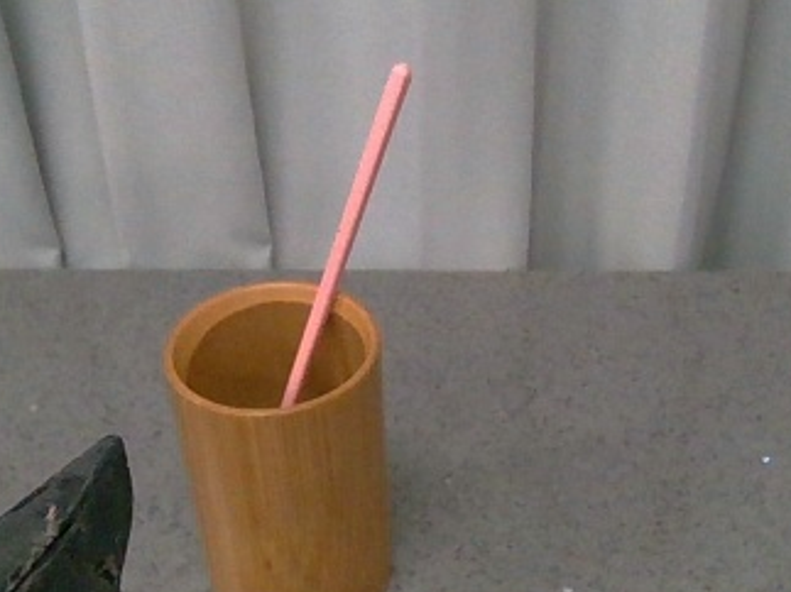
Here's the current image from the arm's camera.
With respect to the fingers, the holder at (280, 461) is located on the left.
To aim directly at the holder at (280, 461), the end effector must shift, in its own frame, down.
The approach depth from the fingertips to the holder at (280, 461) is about 18.5 centimetres.
